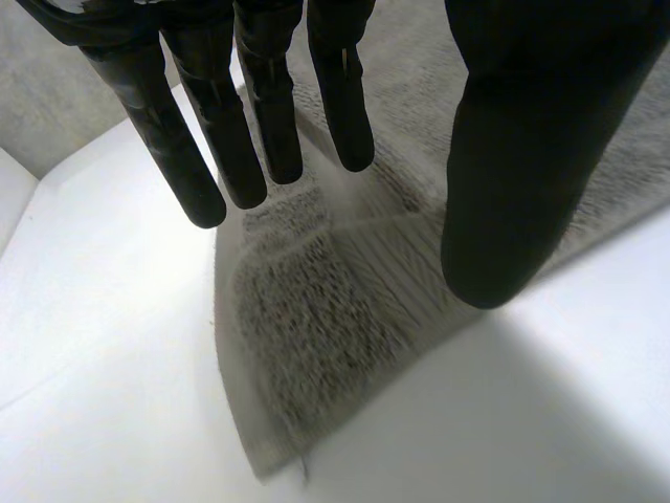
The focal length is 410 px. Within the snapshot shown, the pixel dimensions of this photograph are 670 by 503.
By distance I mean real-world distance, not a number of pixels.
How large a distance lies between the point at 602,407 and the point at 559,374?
0.055ft

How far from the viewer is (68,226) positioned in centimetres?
41.0

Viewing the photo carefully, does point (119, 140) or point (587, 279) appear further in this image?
point (119, 140)

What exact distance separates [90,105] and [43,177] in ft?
0.47

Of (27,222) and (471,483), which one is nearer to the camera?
(471,483)

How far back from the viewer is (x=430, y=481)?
0.15m

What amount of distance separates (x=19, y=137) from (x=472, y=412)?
2.456 feet

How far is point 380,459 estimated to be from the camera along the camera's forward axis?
15.8 cm

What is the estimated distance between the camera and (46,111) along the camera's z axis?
0.62 m

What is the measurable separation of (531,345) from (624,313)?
3.7 centimetres

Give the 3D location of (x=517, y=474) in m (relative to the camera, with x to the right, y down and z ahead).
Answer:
(0.063, 0.076, 0.141)

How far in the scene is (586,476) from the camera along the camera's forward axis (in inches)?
5.31

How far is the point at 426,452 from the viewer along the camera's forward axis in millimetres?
154

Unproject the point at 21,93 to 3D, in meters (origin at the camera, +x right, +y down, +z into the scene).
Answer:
(-0.460, -0.236, 0.595)

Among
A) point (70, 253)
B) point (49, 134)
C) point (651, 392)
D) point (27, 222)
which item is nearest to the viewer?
point (651, 392)

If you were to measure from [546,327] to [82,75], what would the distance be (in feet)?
2.33

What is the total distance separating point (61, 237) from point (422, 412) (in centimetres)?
39.1

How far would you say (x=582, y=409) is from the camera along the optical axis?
0.15 meters

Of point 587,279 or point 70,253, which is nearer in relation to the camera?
point 587,279

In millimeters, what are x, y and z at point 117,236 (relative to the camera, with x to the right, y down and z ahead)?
(-181, -16, 340)

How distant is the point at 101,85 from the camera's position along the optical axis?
0.62 meters

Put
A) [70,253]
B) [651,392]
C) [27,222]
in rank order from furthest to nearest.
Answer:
[27,222] > [70,253] > [651,392]

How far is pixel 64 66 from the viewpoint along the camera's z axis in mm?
597
